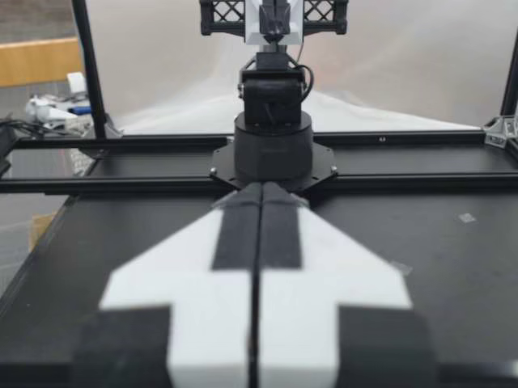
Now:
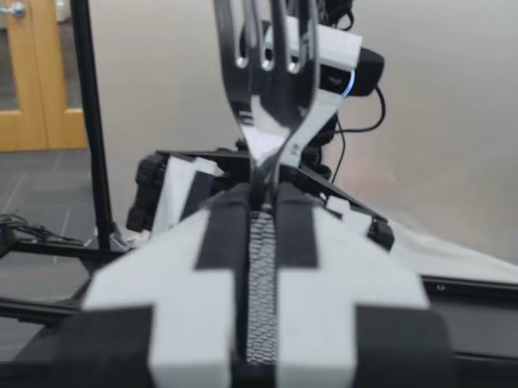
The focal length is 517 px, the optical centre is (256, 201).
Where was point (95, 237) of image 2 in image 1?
[91, 127]
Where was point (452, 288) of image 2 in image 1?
[391, 139]
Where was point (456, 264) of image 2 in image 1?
[391, 124]
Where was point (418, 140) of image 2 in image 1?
[355, 24]
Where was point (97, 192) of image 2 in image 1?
[90, 86]
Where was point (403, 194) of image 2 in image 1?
[345, 74]
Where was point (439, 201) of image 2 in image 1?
[374, 77]
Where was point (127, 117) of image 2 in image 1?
[110, 16]
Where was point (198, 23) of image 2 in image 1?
out of view
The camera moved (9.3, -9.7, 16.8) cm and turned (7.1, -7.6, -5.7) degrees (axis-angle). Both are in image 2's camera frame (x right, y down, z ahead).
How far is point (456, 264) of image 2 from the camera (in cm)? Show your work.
Same point in image 1: (391, 124)
Lens distortion: small
With the camera's turn undone = (391, 124) rotated by (-7.1, 7.6, 5.7) degrees = (470, 204)
Disparity in y = 204 − 264 = -60 px
Pixels from centre = 204 − 201 = 3 px
Depth = (focal length × move down − pixels from centre × move ahead) ÷ disparity = (517 × (-9.7) − 3 × 16.8) ÷ (-60) = (-5014.9 − 50.4) ÷ (-60) = -5065.3 ÷ (-60) = 84.4 cm
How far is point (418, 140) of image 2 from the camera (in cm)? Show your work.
Same point in image 1: (355, 24)
Lens distortion: small
With the camera's turn undone = (355, 24) rotated by (-7.1, 7.6, 5.7) degrees = (438, 102)
Disparity in y = 102 − 140 = -38 px
Pixels from centre = 102 − 201 = -99 px
Depth = (focal length × move down − pixels from centre × move ahead) ÷ disparity = (517 × (-9.7) − (-99) × 16.8) ÷ (-38) = (-5014.9 − (-1663.2)) ÷ (-38) = -3351.7 ÷ (-38) = 88.2 cm
